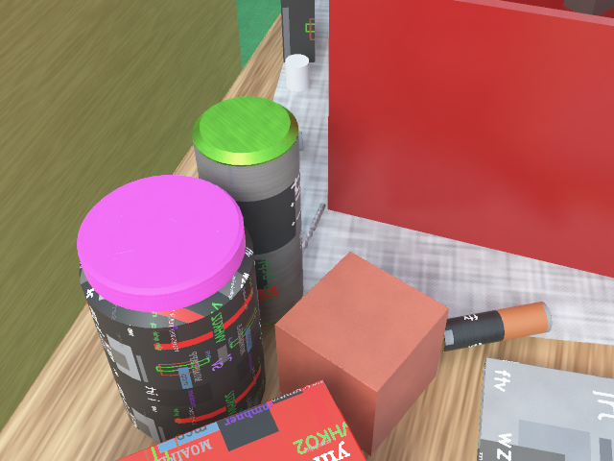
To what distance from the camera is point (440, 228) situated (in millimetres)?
498

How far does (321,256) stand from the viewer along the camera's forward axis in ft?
1.617

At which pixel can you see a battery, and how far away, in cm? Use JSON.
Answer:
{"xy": [496, 326], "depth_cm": 43.2}

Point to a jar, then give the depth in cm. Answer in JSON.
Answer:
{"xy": [175, 302], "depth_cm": 31.5}

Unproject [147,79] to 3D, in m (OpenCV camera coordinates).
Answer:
(-0.255, -0.242, 1.212)

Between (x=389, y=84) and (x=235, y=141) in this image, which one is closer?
(x=235, y=141)

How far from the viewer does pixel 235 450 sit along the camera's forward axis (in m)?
0.315

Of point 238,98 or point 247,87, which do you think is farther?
point 247,87

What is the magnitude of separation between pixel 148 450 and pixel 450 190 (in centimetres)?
25.0

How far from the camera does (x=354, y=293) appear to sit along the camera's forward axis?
39.2 cm

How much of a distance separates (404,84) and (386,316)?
0.445 ft

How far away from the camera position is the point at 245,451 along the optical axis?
315 millimetres

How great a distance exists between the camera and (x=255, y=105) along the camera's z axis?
38.5 centimetres

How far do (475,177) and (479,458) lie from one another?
0.166 m

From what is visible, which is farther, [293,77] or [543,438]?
[293,77]

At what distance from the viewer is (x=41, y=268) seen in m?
1.038

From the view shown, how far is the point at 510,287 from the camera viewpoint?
0.473 meters

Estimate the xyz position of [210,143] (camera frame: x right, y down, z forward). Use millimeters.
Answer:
(-46, -42, 365)

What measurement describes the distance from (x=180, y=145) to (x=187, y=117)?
53 mm
